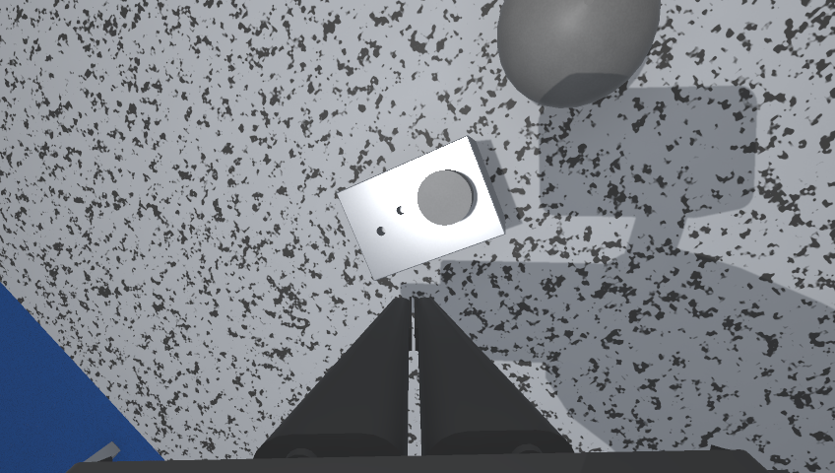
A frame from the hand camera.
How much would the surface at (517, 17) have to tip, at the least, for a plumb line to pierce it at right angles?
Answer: Roughly 50°
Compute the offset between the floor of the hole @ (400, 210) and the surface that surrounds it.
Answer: Roughly 0.2 inches
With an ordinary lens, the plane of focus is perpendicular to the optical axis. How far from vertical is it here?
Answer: Roughly 73°
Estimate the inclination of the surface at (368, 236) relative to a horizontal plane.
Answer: Roughly 0°
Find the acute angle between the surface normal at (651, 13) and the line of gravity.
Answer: Roughly 50°
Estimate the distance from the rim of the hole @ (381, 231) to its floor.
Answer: Roughly 0.3 inches
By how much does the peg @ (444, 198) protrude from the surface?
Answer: Roughly 0.5 inches
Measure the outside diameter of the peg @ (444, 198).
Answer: Roughly 0.9 inches
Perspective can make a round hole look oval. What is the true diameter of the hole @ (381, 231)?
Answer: Roughly 0.2 inches
